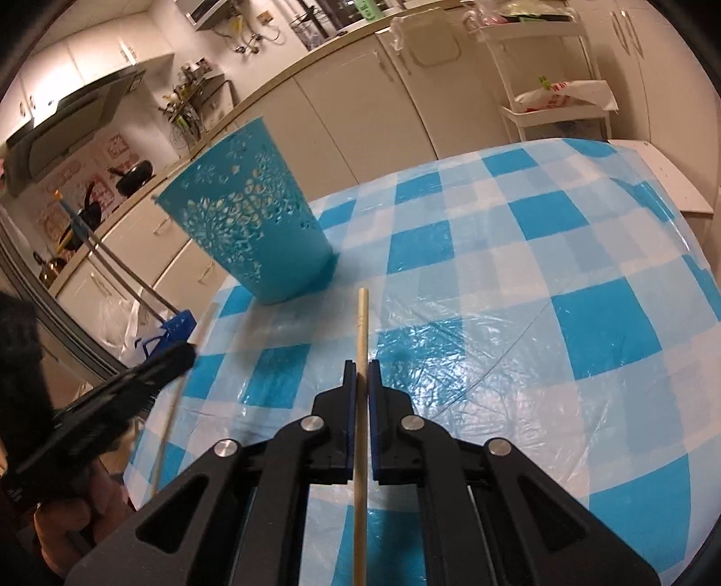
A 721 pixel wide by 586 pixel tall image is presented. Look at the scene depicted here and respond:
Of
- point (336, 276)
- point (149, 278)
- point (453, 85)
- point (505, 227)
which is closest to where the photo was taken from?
point (505, 227)

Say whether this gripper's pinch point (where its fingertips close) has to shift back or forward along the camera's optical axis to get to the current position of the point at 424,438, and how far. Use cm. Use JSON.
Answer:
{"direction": "back", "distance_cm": 5.8}

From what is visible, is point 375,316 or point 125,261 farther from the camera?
point 125,261

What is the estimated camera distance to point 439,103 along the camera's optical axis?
788 mm

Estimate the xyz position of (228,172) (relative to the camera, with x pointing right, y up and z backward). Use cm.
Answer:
(-10.2, 9.9, -17.8)

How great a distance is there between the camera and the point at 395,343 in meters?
0.173

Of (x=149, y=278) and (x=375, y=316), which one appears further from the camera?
(x=149, y=278)

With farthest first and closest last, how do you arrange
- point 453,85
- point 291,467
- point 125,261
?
point 125,261 > point 453,85 > point 291,467

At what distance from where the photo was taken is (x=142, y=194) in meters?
0.911

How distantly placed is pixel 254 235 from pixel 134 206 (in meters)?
1.211

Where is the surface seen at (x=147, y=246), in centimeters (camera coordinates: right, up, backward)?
(-96.6, 24.8, -95.0)

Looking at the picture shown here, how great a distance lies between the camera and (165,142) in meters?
1.435

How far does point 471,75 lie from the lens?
657 mm

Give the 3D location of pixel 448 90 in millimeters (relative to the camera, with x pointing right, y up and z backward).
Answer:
(304, 747, -735)

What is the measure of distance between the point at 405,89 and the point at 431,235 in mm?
916

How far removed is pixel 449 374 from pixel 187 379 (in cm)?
27.7

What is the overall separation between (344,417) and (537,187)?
0.822 feet

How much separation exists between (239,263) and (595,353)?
0.272 metres

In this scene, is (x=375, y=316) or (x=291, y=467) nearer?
(x=291, y=467)

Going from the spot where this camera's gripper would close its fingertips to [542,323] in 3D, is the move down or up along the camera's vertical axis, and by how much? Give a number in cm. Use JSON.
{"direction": "up", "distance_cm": 2.5}

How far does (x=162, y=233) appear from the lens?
3.353 feet

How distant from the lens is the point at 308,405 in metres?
0.170

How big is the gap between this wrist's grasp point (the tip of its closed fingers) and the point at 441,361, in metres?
0.048

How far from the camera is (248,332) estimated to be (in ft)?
0.864

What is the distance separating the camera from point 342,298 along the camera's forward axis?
0.753ft

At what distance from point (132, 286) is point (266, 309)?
92.4 cm

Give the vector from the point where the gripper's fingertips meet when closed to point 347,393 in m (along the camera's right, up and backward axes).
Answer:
(-0.007, 0.004, 0.034)
